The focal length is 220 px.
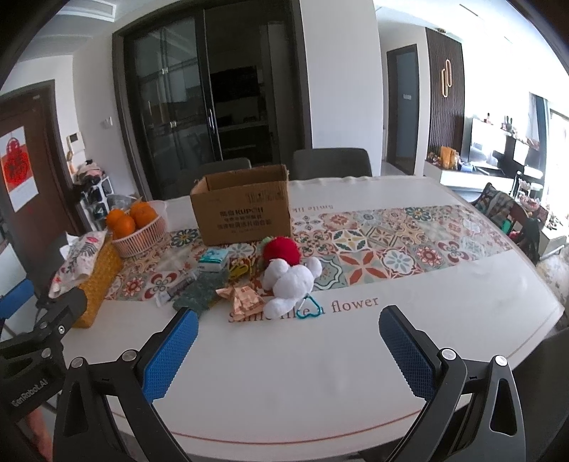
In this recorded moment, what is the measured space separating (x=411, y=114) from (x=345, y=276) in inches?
145.35

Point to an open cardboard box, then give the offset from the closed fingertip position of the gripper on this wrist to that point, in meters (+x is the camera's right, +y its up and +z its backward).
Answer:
(244,210), offset (-0.103, 0.117, -0.371)

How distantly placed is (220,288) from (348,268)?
26.6 centimetres

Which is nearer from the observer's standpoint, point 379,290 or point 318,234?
point 379,290

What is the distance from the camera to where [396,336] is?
87 mm

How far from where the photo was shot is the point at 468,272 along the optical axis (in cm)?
39.2

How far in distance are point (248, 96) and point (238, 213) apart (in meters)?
3.46

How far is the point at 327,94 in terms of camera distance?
1328 millimetres

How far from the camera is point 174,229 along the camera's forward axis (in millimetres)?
659

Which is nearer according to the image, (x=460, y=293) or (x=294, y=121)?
(x=460, y=293)

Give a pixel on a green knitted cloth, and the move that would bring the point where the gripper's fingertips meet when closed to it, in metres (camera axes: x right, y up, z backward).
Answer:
[201,291], offset (-0.171, -0.056, -0.272)

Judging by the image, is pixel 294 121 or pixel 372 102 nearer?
pixel 372 102

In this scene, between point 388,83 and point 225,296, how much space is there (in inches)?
168.94

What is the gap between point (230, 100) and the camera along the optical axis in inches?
117.33

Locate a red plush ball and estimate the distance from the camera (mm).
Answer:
(281, 251), 430 mm

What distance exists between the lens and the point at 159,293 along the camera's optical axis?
43.4cm

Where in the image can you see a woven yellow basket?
[98, 281]

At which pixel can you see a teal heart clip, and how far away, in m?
(309, 309), 0.381 m

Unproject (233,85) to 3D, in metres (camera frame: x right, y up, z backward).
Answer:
(-0.889, 2.613, -2.812)

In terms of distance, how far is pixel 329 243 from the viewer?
53.2cm

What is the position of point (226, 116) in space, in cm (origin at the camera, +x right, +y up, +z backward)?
(-102.5, 215.4, -312.5)

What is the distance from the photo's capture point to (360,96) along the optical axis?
52.34 inches

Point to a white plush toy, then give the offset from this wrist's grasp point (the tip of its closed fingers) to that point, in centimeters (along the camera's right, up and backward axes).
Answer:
[290,281], offset (0.3, -2.6, -24.2)
